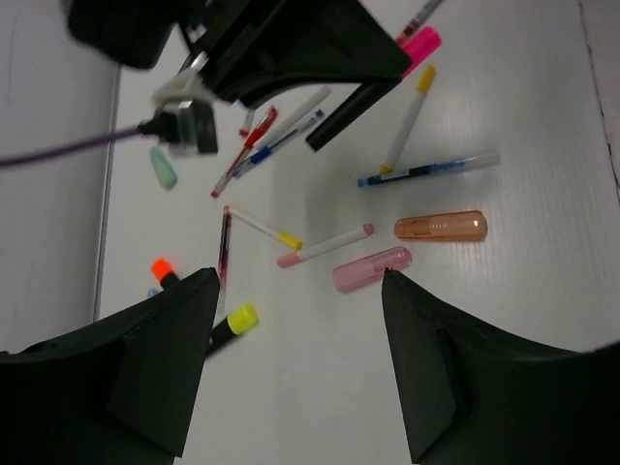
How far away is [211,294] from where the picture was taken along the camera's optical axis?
0.146m

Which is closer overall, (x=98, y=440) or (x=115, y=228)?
(x=98, y=440)

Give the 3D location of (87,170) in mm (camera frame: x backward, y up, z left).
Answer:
(-702, 117, 421)

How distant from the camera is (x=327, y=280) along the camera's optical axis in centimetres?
42.3

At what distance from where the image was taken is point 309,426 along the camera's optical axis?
0.404 meters

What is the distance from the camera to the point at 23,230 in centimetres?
60.2

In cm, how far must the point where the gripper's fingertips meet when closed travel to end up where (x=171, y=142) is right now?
16.6

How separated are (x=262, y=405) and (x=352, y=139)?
325mm

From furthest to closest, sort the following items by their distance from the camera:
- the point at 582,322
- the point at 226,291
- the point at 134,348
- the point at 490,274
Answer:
1. the point at 226,291
2. the point at 490,274
3. the point at 582,322
4. the point at 134,348

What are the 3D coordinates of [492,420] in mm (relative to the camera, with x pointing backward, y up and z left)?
(-61, -31, -29)

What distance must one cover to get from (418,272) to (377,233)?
2.33 inches

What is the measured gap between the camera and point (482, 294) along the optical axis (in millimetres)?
341

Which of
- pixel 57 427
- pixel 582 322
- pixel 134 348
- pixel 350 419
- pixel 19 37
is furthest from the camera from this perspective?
pixel 19 37

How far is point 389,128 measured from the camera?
0.415m

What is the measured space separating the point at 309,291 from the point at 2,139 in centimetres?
55.4

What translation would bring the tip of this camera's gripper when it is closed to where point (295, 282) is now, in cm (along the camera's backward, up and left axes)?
(-29.3, -3.9, 1.4)

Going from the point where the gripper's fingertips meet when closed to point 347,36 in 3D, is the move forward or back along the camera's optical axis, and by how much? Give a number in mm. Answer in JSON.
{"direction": "forward", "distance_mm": 78}

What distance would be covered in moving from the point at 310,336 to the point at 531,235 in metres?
0.242

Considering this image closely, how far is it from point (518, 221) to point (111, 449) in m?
0.347

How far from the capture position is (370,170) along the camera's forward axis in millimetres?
418

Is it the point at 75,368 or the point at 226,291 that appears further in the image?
the point at 226,291

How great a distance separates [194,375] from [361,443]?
0.309 m

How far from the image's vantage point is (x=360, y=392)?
0.382m

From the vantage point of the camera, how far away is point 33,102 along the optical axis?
63.6 centimetres

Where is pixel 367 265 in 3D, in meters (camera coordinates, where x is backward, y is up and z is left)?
(-0.389, -0.034, -0.055)

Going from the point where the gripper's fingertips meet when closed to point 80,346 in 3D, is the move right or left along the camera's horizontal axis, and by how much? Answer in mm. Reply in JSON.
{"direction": "left", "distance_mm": 40}

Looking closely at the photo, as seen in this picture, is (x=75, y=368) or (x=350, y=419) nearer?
(x=75, y=368)
